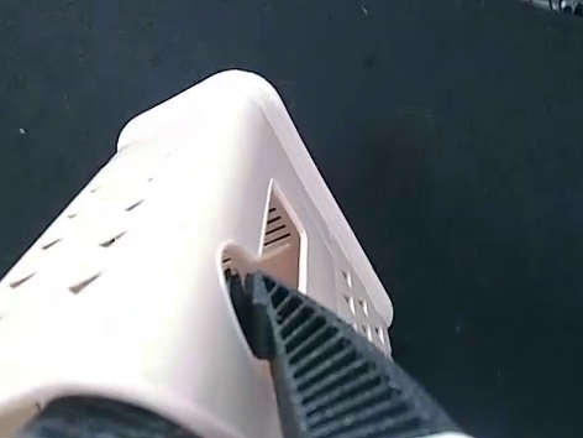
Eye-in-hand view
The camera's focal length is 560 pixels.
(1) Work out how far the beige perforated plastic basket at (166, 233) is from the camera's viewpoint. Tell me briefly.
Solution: Maybe 12 cm.
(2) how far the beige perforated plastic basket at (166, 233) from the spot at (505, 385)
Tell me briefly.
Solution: About 23 cm.
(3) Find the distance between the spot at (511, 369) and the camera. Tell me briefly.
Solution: Around 29 cm.
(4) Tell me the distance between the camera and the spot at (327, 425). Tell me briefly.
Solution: Close to 9 cm.
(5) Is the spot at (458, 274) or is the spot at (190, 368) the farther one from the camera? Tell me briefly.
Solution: Looks like the spot at (458, 274).
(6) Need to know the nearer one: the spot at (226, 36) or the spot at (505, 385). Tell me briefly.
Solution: It looks like the spot at (505, 385) is nearer.
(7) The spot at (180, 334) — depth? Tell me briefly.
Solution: About 10 cm.
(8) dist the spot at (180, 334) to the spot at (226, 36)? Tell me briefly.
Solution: ~28 cm
